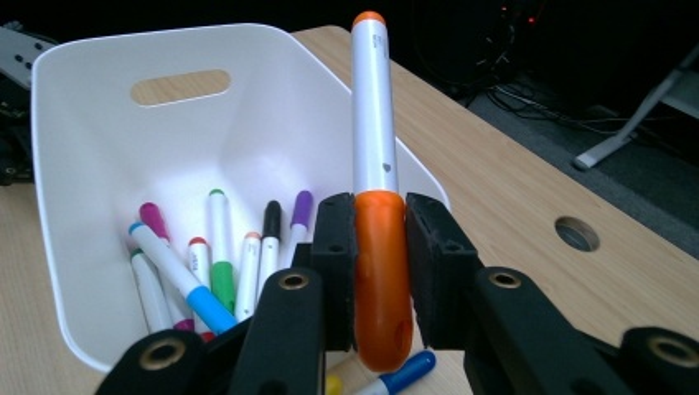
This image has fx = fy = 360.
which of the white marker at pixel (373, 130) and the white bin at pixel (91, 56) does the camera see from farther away white bin
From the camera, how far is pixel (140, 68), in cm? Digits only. 28.2
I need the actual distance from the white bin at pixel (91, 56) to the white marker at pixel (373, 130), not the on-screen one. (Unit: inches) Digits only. 9.7
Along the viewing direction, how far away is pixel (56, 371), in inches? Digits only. 9.6
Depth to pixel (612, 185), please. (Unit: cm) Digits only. 151.4
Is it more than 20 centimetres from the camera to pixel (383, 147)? nope
